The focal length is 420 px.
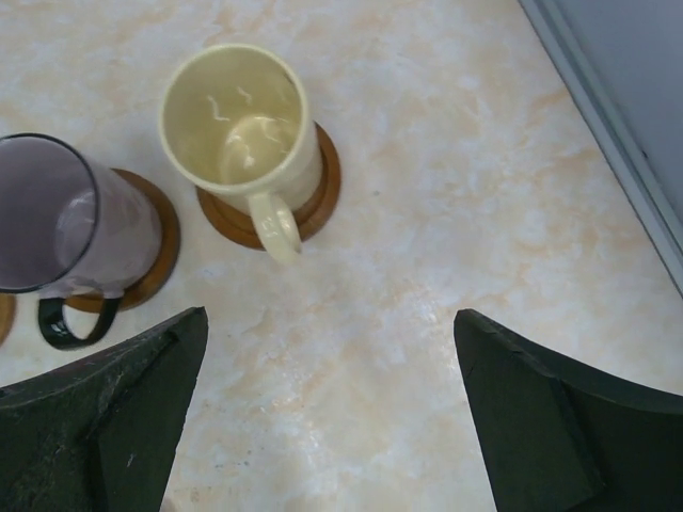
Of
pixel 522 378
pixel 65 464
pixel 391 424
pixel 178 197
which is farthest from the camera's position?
pixel 178 197

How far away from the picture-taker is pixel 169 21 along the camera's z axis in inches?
13.30

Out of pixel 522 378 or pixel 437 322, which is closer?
pixel 522 378

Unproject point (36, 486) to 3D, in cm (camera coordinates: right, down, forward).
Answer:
(-4.8, 3.6, 6.6)

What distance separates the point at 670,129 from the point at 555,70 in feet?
0.309

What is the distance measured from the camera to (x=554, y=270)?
12.07 inches

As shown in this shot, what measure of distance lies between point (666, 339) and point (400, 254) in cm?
20.1

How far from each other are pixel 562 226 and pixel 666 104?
0.383ft

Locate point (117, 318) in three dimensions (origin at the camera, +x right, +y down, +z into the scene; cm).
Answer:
(-16.8, 4.4, 31.3)

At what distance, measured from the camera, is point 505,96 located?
323 millimetres

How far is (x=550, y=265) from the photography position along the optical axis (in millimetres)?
307

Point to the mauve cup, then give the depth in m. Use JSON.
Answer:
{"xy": [64, 224], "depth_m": 0.301}

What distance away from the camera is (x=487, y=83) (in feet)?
1.064

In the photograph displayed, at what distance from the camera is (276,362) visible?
1.003 ft

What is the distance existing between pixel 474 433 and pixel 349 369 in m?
0.099

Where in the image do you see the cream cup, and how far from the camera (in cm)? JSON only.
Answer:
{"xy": [240, 128], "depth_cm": 29.7}

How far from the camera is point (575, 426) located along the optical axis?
0.245 feet

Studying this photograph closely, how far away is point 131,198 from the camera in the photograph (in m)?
0.266

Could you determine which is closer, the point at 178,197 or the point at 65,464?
the point at 65,464
